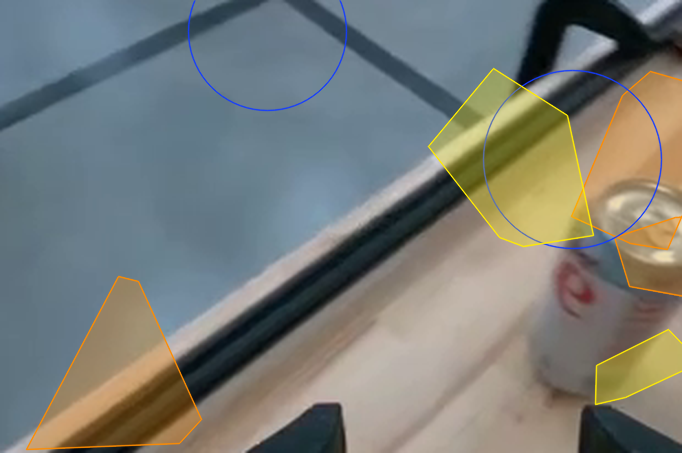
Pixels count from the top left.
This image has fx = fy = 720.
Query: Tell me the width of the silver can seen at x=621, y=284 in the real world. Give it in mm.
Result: 62
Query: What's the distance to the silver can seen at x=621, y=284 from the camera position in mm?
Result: 329
